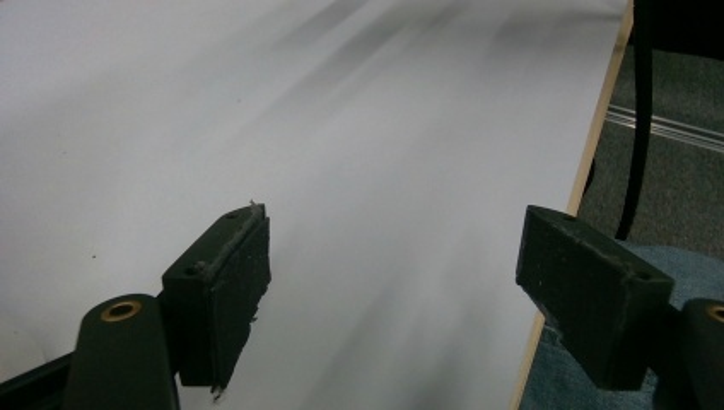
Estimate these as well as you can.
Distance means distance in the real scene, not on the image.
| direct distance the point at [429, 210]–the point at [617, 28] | 21.9 cm |
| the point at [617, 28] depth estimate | 26.0 cm |
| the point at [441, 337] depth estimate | 13.0 cm |
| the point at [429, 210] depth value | 16.6 cm |
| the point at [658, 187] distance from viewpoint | 98.0 cm |
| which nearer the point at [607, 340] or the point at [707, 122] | the point at [607, 340] |
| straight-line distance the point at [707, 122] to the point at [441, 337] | 146.2 cm |
